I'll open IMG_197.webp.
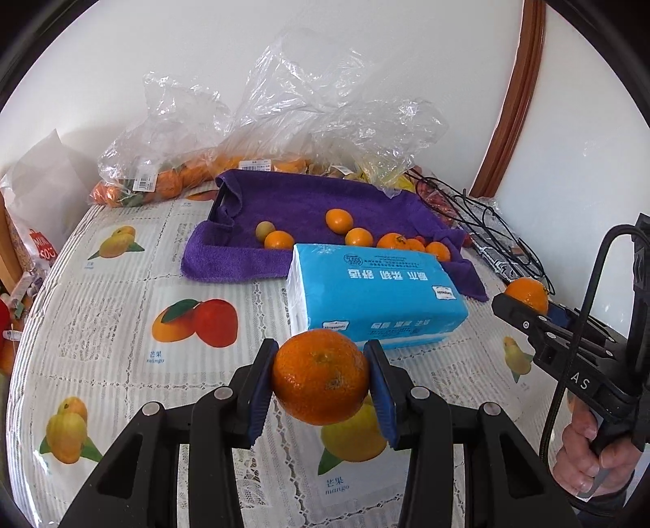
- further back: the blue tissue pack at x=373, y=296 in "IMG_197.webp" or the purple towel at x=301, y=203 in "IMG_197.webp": purple towel
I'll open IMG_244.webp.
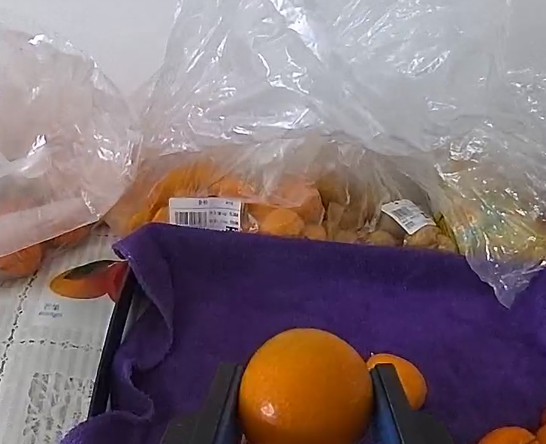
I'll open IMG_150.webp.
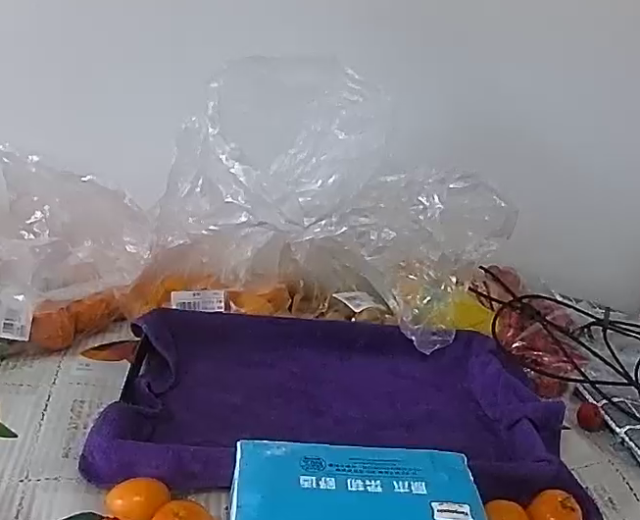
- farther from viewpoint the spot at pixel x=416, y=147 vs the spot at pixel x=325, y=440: spot at pixel x=416, y=147
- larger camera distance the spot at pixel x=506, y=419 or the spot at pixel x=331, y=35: spot at pixel x=331, y=35
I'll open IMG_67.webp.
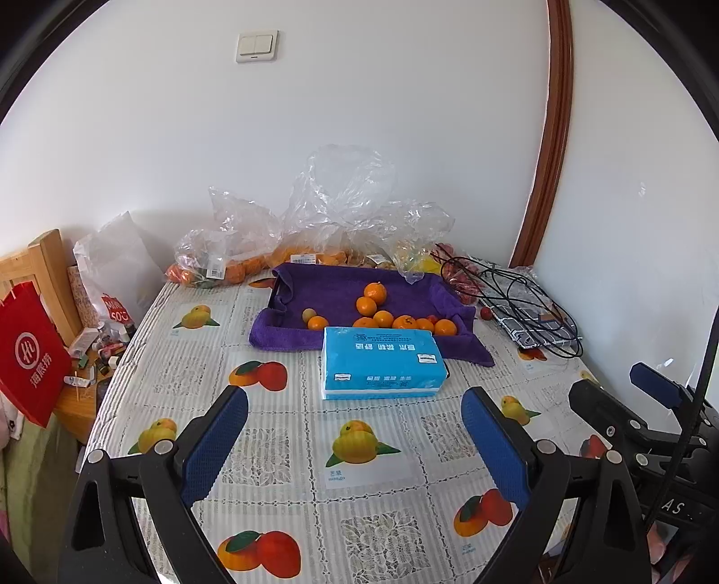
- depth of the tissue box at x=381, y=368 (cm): 32.4
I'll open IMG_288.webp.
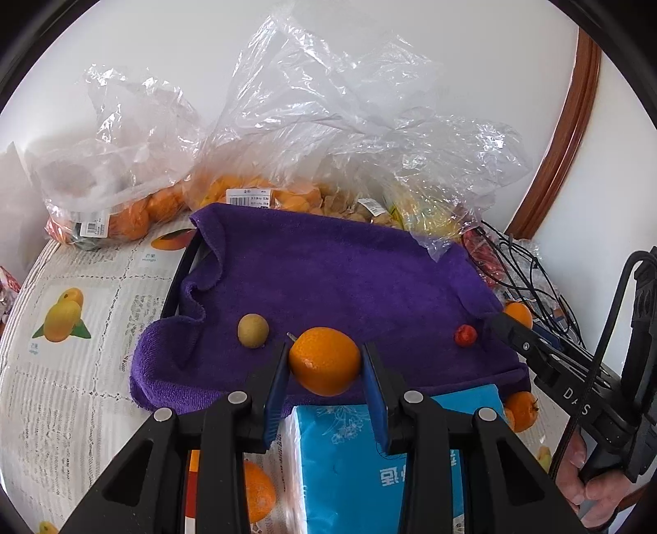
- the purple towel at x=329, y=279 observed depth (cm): 26.0
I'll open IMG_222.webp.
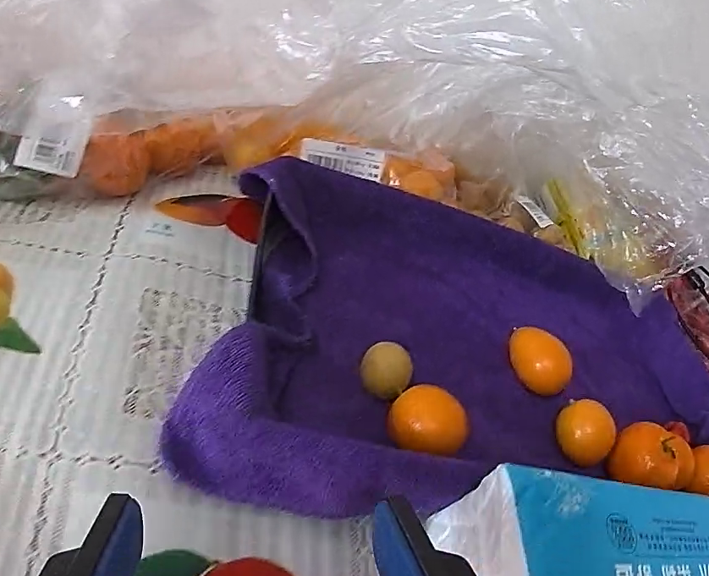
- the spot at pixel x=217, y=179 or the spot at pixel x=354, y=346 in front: spot at pixel x=354, y=346
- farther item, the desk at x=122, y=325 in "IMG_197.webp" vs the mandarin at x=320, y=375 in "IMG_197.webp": desk
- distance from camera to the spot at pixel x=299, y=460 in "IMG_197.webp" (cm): 14.0
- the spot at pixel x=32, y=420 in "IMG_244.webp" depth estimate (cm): 21.6
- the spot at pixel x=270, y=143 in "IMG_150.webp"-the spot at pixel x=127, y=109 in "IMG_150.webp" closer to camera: spot at pixel x=270, y=143 in "IMG_150.webp"
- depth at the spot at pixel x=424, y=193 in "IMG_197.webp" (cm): 44.9
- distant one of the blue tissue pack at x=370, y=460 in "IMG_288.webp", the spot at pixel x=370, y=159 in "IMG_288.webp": spot at pixel x=370, y=159 in "IMG_288.webp"
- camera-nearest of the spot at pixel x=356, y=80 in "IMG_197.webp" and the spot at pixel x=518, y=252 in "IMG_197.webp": spot at pixel x=356, y=80 in "IMG_197.webp"
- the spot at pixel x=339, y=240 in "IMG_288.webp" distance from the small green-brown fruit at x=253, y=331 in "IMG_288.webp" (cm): 16.2
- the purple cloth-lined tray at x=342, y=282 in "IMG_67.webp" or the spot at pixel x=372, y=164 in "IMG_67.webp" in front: spot at pixel x=372, y=164 in "IMG_67.webp"
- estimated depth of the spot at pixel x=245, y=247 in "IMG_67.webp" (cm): 44.9
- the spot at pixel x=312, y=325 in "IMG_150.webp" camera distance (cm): 57.9
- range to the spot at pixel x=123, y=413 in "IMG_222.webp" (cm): 18.5
